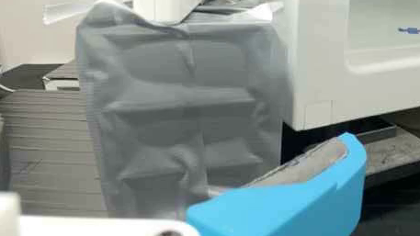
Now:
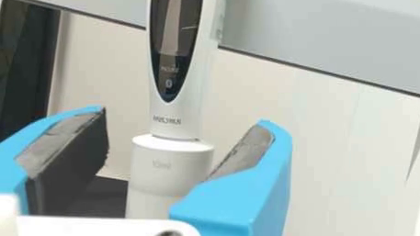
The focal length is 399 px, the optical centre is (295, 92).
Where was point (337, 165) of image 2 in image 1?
out of view
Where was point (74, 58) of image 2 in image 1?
out of view
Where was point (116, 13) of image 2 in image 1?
out of view
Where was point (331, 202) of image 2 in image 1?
out of view
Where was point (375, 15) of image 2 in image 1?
out of view
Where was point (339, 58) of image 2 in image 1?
out of view
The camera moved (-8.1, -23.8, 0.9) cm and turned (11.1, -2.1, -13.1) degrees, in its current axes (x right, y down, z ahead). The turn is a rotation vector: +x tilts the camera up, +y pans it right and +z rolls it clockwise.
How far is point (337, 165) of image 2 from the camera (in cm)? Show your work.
In image 1: out of view, so can't triangulate
Depth by eye ≈ 36.2 cm
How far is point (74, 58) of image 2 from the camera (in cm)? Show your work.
In image 1: out of view, so can't triangulate
Depth by eye ≈ 92.5 cm
